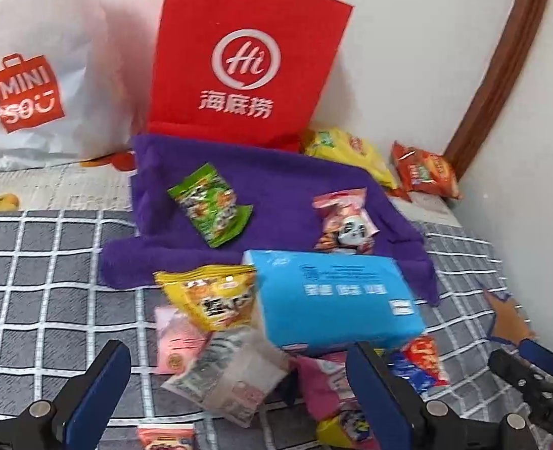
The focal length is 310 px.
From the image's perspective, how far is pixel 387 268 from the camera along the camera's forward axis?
0.924 ft

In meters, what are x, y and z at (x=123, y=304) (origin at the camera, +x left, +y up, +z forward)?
(0.126, -0.064, 0.229)

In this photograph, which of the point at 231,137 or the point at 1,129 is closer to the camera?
the point at 1,129

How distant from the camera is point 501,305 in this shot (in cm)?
41.1

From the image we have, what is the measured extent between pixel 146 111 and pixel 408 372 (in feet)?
1.527

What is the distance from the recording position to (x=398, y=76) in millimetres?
541

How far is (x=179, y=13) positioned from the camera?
0.948 ft

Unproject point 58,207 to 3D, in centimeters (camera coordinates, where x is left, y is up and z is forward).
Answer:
(23.6, 2.6, 27.9)

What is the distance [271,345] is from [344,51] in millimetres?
505

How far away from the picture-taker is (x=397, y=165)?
628 mm

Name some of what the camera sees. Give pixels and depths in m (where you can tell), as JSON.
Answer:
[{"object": "blue tissue pack", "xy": [331, 300], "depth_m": 0.228}, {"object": "panda packet", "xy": [344, 222], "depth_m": 0.332}, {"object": "purple towel", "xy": [279, 172], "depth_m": 0.440}, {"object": "white plastic bag", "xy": [27, 82], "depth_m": 0.241}, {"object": "clear silver packet", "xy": [233, 369]}, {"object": "red paper bag", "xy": [244, 65], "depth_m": 0.360}]

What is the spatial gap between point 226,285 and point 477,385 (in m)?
0.320

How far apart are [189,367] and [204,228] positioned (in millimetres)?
151

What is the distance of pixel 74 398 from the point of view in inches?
2.36

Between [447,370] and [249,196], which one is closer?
[447,370]

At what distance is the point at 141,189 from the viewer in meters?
0.286

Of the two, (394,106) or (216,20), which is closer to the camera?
(216,20)

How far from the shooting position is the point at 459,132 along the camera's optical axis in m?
0.661
